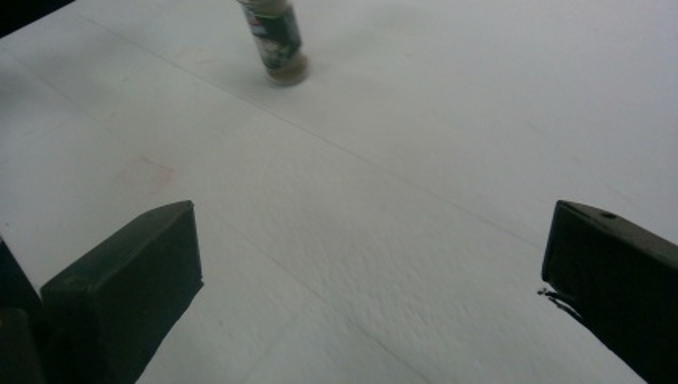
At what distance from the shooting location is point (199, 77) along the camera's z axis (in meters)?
0.334

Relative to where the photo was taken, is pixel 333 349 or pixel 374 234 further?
pixel 374 234

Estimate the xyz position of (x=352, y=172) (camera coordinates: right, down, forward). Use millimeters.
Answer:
(10, -14, 242)

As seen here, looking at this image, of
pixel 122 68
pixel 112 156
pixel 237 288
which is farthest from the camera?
pixel 122 68

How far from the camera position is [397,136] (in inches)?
9.99

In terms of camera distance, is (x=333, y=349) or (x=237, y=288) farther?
(x=237, y=288)

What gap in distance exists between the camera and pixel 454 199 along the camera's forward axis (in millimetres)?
218

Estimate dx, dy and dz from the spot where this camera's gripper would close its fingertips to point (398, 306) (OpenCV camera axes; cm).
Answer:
(2.4, 5.5, 7.4)

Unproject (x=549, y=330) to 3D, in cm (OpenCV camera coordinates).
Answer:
(10.3, 6.8, 16.9)

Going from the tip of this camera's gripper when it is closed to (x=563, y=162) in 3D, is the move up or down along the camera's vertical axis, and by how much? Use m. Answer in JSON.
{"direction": "up", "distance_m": 0.025}

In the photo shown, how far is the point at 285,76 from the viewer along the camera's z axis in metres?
0.297

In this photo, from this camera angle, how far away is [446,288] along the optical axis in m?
0.187

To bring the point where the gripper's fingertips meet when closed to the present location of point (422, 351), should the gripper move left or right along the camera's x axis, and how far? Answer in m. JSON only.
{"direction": "right", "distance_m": 0.033}

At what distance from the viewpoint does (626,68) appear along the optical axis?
0.258 metres

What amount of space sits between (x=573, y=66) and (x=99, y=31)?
50.2cm

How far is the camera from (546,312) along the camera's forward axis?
0.173 metres

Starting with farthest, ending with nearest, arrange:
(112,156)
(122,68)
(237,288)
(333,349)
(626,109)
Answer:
(122,68) > (112,156) > (626,109) > (237,288) > (333,349)

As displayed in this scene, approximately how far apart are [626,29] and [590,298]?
0.311 m

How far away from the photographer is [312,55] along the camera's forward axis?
0.327 meters

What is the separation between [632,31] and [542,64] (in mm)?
81

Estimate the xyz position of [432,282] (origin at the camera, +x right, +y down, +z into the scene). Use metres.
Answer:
(0.052, 0.050, 0.191)

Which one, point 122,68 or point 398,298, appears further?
point 122,68

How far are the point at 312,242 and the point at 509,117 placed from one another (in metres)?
0.166

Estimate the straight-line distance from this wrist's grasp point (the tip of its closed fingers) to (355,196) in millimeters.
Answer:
118

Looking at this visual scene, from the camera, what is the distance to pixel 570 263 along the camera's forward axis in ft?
0.272

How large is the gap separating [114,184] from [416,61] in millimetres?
266

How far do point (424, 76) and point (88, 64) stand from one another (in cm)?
35.9
